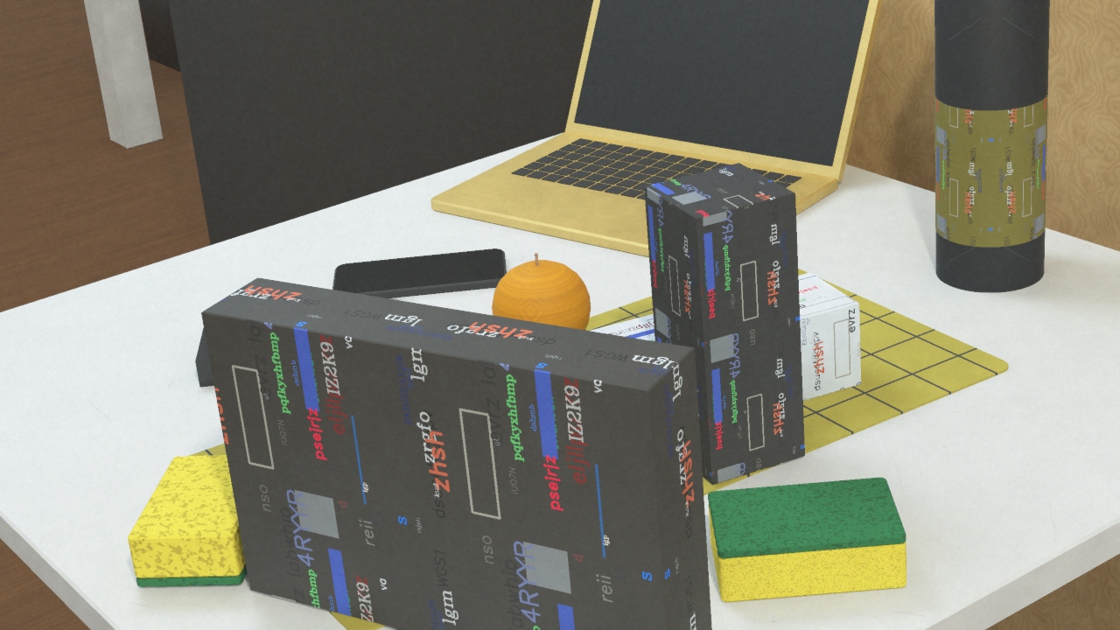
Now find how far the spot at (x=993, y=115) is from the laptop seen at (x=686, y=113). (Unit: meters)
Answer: 0.46 m
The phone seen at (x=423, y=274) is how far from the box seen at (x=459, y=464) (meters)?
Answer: 0.59 m
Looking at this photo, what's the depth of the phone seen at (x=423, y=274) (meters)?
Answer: 1.66 m
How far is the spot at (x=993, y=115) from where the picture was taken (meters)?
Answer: 1.48 m
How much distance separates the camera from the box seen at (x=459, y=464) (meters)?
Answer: 1.08 m
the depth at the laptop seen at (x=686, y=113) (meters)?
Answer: 1.88 m
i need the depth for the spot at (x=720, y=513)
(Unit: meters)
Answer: 1.19 m
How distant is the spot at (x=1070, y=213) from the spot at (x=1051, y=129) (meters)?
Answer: 0.08 m
